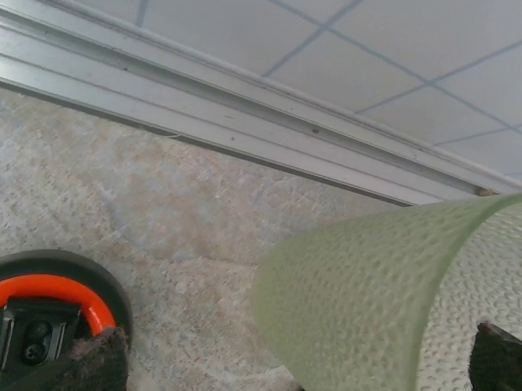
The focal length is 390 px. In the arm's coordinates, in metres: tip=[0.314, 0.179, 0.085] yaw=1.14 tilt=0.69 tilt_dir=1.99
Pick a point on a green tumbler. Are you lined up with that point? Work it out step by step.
Green tumbler: pixel (396, 301)
Where the gripper would land, going straight down: (208, 294)
Error right in the image ≈ 0.011 m
Error up in the image ≈ 0.014 m
Image right, in the arm's axes = (cos(yaw), sin(yaw)) = (cos(1.14), sin(1.14)) = (0.418, 0.909)
Image up, in the arm's axes = (-sin(yaw), cos(yaw)) = (-0.909, 0.418)
Move = error right × image right + error up × image up = 0.011 × (0.418, 0.909) + 0.014 × (-0.909, 0.418) = (-0.008, 0.016) m
New position = tip + move = (0.314, 0.179) + (-0.008, 0.016) = (0.306, 0.195) m
Length of the move = √((-0.008)² + 0.016²) = 0.018 m
Lined up (within 0.02 m)? 0.018 < 0.02, so yes
